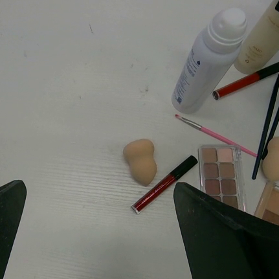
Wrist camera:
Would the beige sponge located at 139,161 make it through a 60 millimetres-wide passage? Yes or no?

Yes.

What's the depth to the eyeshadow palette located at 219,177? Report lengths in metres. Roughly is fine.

About 0.32 metres.

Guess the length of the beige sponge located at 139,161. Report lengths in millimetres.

About 56 millimetres.

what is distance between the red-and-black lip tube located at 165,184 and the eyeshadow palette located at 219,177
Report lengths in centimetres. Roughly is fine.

About 7 centimetres.

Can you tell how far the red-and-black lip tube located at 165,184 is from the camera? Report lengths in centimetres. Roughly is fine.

About 32 centimetres.

